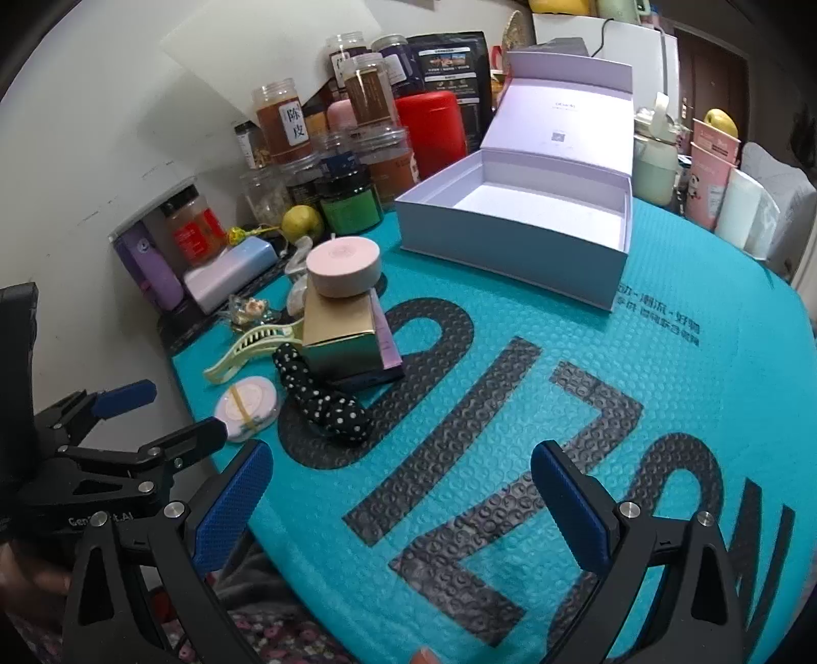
[request] Quick check: width of the round pink compact seen at (x=344, y=266)?
(A) 46 mm (B) 94 mm
[reply] (A) 46 mm
[request] In this picture, how far from the camera is the black polka-dot scrunchie seen at (x=338, y=413)?
(A) 321 mm (B) 562 mm (C) 105 mm (D) 183 mm
[reply] (D) 183 mm
